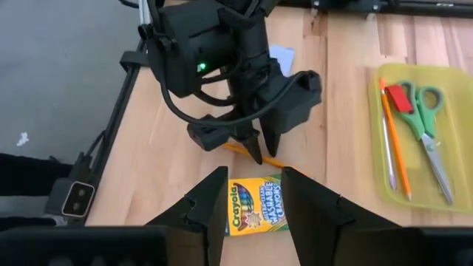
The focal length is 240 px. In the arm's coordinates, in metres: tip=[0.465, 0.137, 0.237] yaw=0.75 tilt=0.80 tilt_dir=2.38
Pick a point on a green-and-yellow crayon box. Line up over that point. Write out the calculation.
Green-and-yellow crayon box: at (256, 216)
Going straight down, the gripper lands at: (253, 221)
Error right in the image: about 0.005 m
Error up in the image: about 0.005 m
Image right, in the arm's axes = (cos(yaw), sin(yaw)) = (cos(0.75), sin(0.75)) = (0.732, 0.682)
Image up, in the arm's axes = (-sin(yaw), cos(yaw)) = (-0.682, 0.732)
Move = error right * image right + error up * image up = 0.005 * (0.732, 0.682) + 0.005 * (-0.682, 0.732) = (0.000, 0.007) m
Target = tip + move = (0.465, 0.137) + (0.000, 0.007) = (0.465, 0.144) m
Distance to move = sqrt(0.000^2 + 0.007^2) = 0.007 m
Lined up before moving (within 0.02 m)? 0.007 < 0.02, so yes
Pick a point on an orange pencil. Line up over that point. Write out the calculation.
Orange pencil: at (401, 167)
Going straight down, the gripper lands at: (253, 221)
Error right in the image: about 0.215 m
Error up in the image: about 0.073 m
Image right, in the arm's axes = (cos(yaw), sin(yaw)) = (cos(0.75), sin(0.75)) = (0.732, 0.682)
Image up, in the arm's axes = (-sin(yaw), cos(yaw)) = (-0.682, 0.732)
Move = error right * image right + error up * image up = 0.215 * (0.732, 0.682) + 0.073 * (-0.682, 0.732) = (0.108, 0.200) m
Target = tip + move = (0.465, 0.137) + (0.108, 0.200) = (0.573, 0.337) m
Distance to move = sqrt(0.108^2 + 0.200^2) = 0.227 m
Lined up before moving (within 0.02 m)? 0.227 >= 0.02, so no
